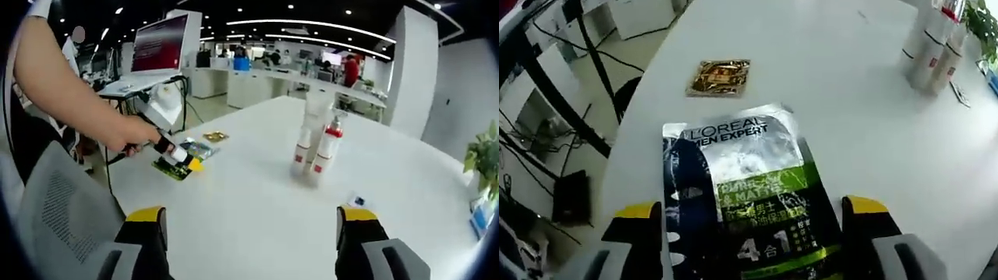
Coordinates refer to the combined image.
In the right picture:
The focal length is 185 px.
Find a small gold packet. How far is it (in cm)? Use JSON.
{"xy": [719, 77], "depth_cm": 20.2}
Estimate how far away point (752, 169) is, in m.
0.130
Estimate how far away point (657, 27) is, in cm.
210.7
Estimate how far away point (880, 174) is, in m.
0.119
